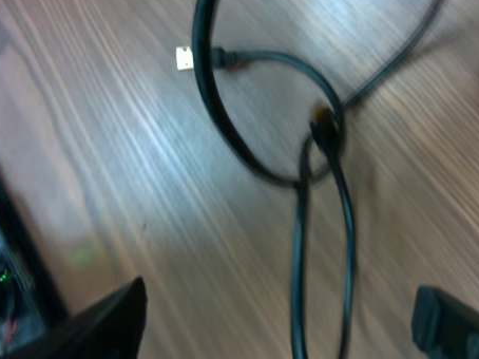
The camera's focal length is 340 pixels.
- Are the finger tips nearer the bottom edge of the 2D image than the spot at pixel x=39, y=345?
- no
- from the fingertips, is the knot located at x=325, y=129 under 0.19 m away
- yes
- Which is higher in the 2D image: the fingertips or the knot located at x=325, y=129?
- the knot located at x=325, y=129
